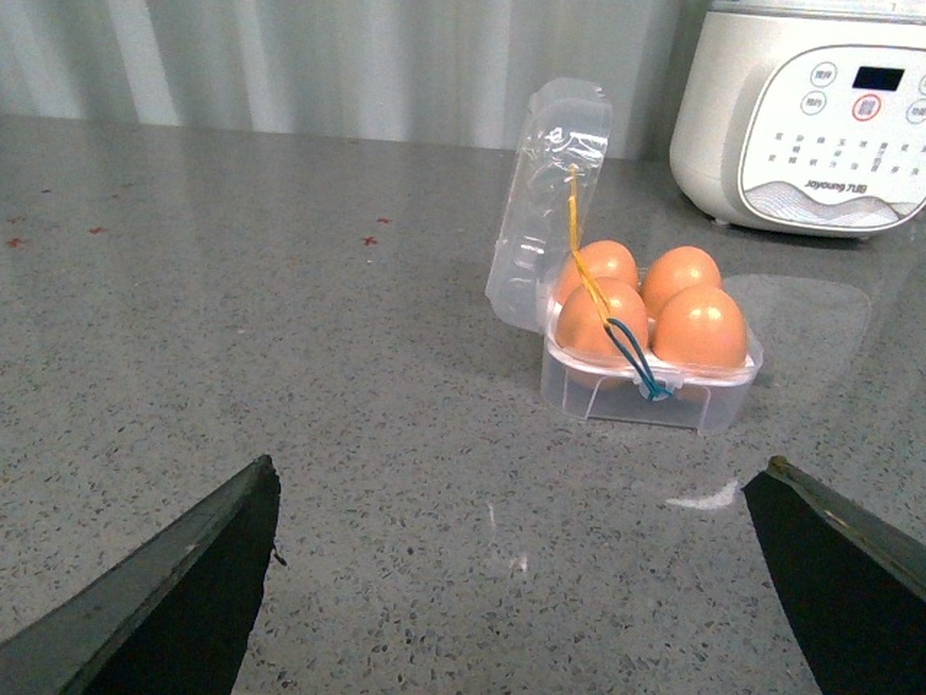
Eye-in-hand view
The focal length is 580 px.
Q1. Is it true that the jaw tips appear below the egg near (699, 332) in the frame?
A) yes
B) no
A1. A

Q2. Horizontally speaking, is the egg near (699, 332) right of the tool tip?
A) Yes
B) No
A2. A

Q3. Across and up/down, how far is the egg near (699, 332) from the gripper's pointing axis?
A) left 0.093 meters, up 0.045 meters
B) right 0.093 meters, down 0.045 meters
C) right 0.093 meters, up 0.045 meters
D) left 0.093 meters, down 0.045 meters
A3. B

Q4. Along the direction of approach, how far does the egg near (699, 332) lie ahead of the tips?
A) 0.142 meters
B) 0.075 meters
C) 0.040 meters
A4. A

